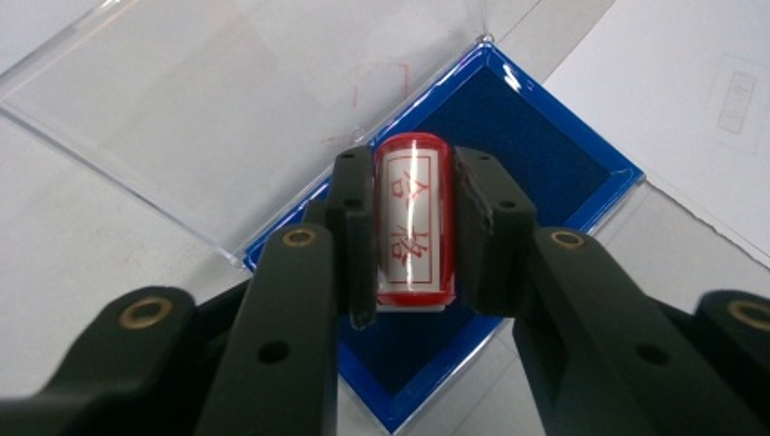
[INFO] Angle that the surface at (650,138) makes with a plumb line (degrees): 89
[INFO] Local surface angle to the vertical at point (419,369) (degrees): 88
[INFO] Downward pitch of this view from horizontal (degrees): 77
